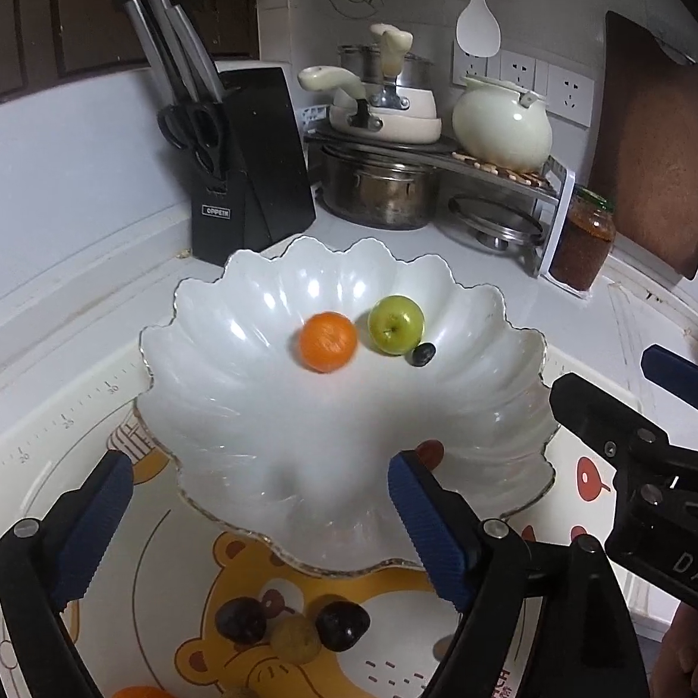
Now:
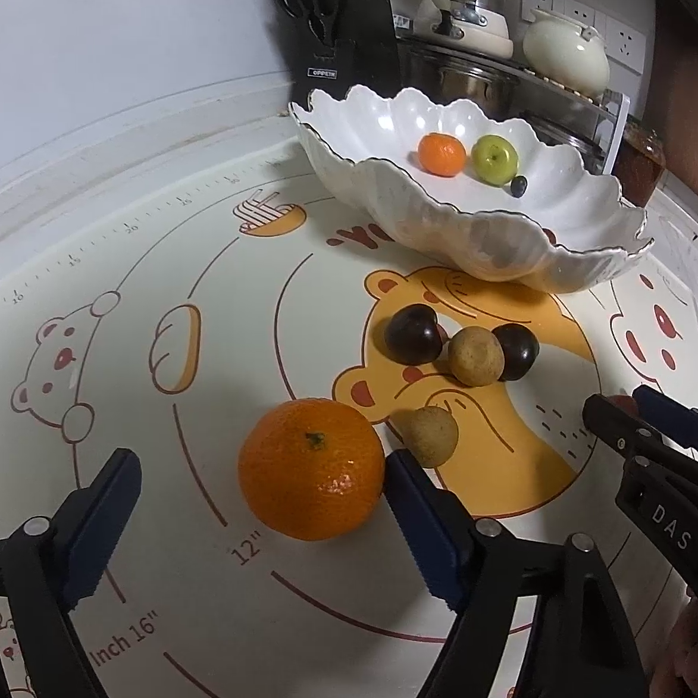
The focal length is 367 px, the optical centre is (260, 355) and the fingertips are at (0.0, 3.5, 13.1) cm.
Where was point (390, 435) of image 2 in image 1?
[217, 693]
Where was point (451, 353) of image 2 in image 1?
[270, 642]
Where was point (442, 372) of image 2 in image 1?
[268, 645]
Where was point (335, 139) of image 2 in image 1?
[209, 338]
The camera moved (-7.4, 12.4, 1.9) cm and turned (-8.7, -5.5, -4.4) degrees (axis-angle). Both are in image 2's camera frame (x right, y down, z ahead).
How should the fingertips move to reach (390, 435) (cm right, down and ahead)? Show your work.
Match in image 1: (217, 693)
Lens distortion: too large to triangulate
Estimated depth ~ 14.0 cm
Right of the camera ~ 5.3 cm
Down from the camera ~ 3.2 cm
From the fingertips = (right, down, depth) - fingertips = (5.3, 3.2, 14.0) - (0.0, 3.5, 13.1) = (5.3, -0.3, 0.9) cm
Between the fingers? no
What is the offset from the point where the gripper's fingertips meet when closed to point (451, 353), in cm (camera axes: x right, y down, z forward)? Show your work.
Match in image 1: (270, 642)
Lens distortion: too large to triangulate
Estimated depth ~ 14.5 cm
Right of the camera ~ 8.4 cm
Down from the camera ~ -0.1 cm
From the fingertips = (right, down, depth) - fingertips = (8.4, -0.1, 14.5) - (0.0, 3.5, 13.1) = (8.4, -3.6, 1.4) cm
Between the fingers? no
